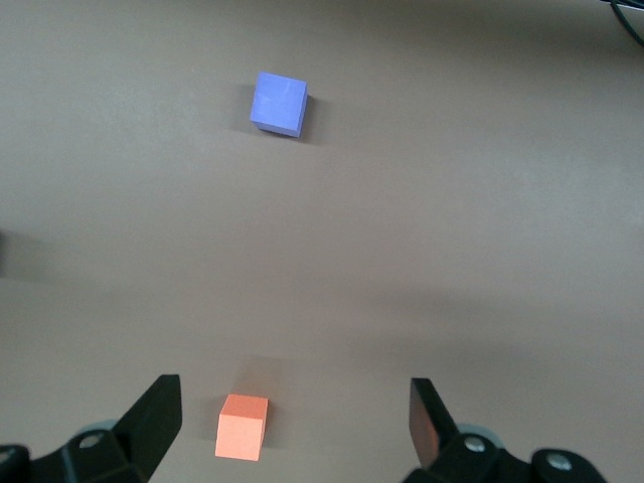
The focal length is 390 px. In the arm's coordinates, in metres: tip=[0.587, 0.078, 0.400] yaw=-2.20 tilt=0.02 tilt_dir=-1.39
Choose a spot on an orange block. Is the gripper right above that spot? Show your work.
Orange block: pixel (243, 426)
Going straight down, the gripper lands at: (310, 256)
Error right in the picture ≈ -0.097 m
Error up in the picture ≈ -0.227 m
Picture right, in the arm's axes = (cos(yaw), sin(yaw)) = (cos(-2.20), sin(-2.20)) = (-0.589, -0.808)
Picture up, in the arm's axes = (-sin(yaw), cos(yaw)) = (0.808, -0.589)
Move = error right × picture right + error up × picture up = -0.097 × (-0.589, -0.808) + (-0.227) × (0.808, -0.589) = (-0.126, 0.212) m
Target = tip + move = (0.587, 0.078) + (-0.126, 0.212) = (0.461, 0.290) m
Distance to move = √((-0.126)² + 0.212²) = 0.247 m
Lined up (within 0.02 m)? 0.247 ≥ 0.02, so no
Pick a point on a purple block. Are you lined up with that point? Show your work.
Purple block: pixel (278, 103)
Going straight down, the gripper lands at: (310, 256)
Error right in the picture ≈ -0.037 m
Error up in the picture ≈ 0.200 m
Picture right, in the arm's axes = (cos(yaw), sin(yaw)) = (cos(-2.20), sin(-2.20)) = (-0.589, -0.808)
Picture up, in the arm's axes = (-sin(yaw), cos(yaw)) = (0.808, -0.589)
Move = error right × picture right + error up × picture up = -0.037 × (-0.589, -0.808) + 0.200 × (0.808, -0.589) = (0.183, -0.088) m
Target = tip + move = (0.587, 0.078) + (0.183, -0.088) = (0.770, -0.010) m
Distance to move = √(0.183² + (-0.088)²) = 0.203 m
Lined up (within 0.02 m)? 0.203 ≥ 0.02, so no
